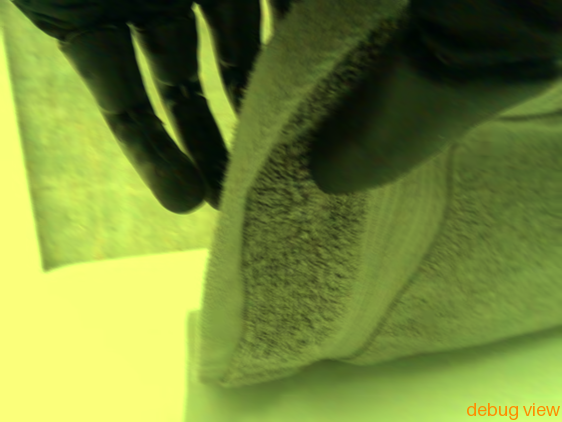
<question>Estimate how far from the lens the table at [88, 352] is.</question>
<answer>32.6 cm</answer>
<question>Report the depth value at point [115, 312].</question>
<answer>40.8 cm</answer>
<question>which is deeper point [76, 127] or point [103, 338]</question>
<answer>Point [76, 127]</answer>
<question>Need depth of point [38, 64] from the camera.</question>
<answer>54.6 cm</answer>
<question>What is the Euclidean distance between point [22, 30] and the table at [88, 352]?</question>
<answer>51.6 cm</answer>
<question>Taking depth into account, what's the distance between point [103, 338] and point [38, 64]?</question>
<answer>46.5 cm</answer>
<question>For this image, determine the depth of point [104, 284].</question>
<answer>50.1 cm</answer>
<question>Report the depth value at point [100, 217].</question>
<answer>60.7 cm</answer>
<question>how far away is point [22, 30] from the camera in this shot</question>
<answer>53.3 cm</answer>
